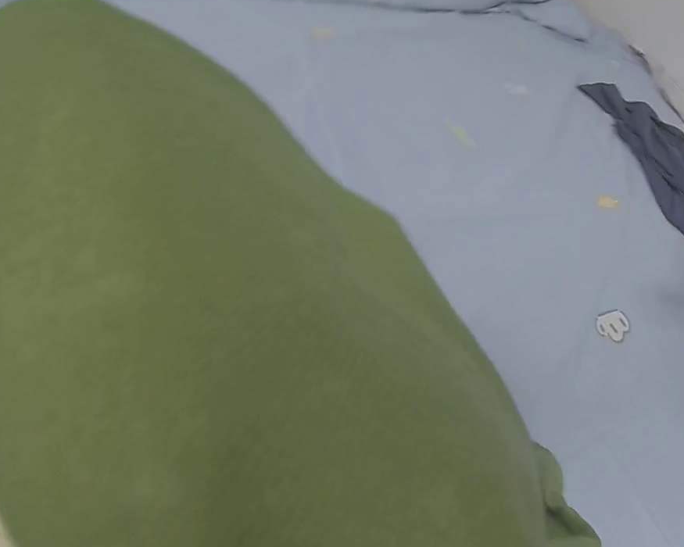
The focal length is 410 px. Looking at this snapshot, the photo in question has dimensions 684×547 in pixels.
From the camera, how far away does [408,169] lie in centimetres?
39.7

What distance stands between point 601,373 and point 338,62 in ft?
1.510

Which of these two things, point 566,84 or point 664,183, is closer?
point 664,183

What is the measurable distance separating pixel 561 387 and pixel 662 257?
302 millimetres

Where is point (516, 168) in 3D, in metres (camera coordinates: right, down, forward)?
(0.201, -0.129, 0.443)

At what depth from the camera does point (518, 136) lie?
0.484 meters

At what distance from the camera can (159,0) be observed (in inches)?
19.17

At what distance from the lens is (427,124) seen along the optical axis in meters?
0.448

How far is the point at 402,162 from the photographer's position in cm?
40.0

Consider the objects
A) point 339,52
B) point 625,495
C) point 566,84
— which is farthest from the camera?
point 566,84

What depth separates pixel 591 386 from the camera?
299mm

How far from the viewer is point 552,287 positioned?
13.88 inches

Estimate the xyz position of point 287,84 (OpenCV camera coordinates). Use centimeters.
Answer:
(-6.6, -20.5, 43.3)

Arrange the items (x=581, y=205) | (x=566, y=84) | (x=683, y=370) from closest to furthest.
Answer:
1. (x=683, y=370)
2. (x=581, y=205)
3. (x=566, y=84)

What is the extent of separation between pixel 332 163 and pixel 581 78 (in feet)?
2.081

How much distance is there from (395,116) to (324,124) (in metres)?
0.089

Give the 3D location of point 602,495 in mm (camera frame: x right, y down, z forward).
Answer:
(197, 177, 245)

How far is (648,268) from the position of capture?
40.6cm

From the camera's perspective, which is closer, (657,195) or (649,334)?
(649,334)

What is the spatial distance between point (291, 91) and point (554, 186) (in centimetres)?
32.5

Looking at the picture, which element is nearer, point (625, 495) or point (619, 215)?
point (625, 495)

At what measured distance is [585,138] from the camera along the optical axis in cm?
53.7

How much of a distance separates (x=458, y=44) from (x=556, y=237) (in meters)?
0.394
